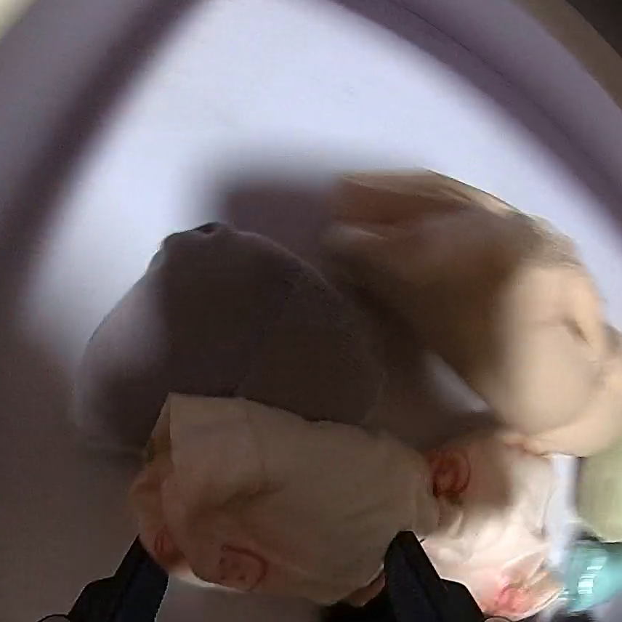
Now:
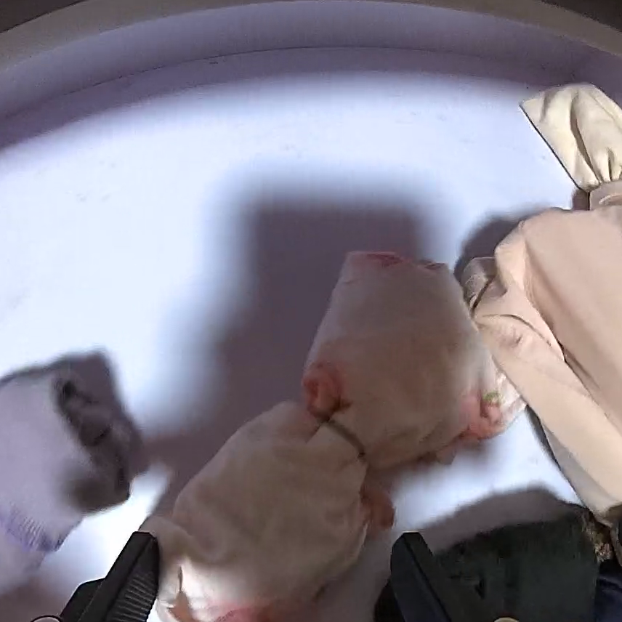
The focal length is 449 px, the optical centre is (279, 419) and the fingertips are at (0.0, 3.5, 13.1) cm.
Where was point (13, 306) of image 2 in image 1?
[219, 124]
